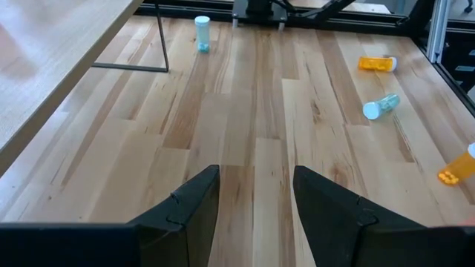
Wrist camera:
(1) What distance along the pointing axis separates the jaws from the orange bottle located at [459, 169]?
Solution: About 0.168 meters, forward only.
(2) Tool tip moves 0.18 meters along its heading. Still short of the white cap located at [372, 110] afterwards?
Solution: Yes
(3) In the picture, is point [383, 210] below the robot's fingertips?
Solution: Yes.
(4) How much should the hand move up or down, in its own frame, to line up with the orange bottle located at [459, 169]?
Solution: The gripper should go 0.085 meters down.
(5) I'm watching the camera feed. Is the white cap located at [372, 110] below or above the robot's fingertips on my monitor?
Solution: In the photo, the white cap located at [372, 110] is above the robot's fingertips.
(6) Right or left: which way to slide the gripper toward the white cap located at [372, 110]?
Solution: That's right.
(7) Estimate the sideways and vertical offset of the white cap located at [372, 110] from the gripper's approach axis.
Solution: Move 0.194 meters right and 0.034 meters down.
